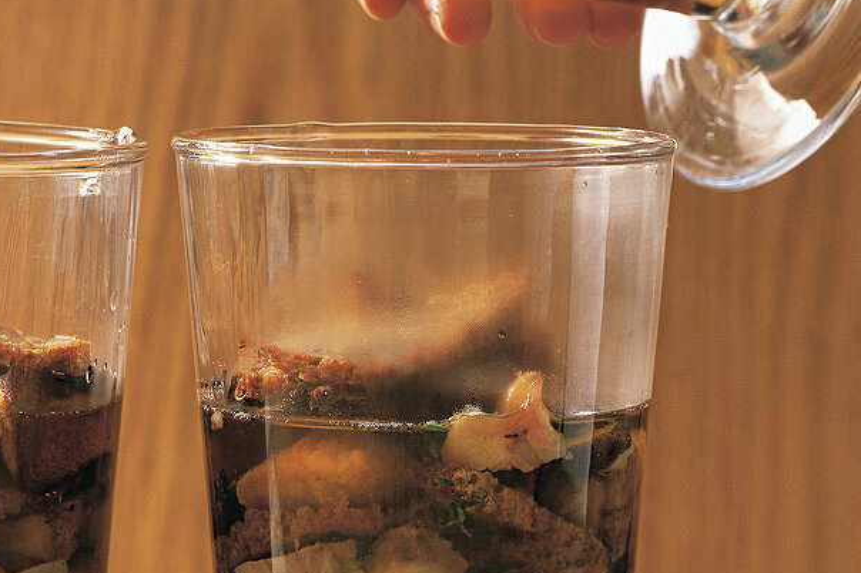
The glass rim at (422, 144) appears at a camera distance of 52.2 cm.
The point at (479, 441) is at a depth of 46.6 cm.
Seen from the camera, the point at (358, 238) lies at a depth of 46.8 cm.
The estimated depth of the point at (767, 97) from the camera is 56.2 cm.
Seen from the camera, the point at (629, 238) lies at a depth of 47.9 cm.
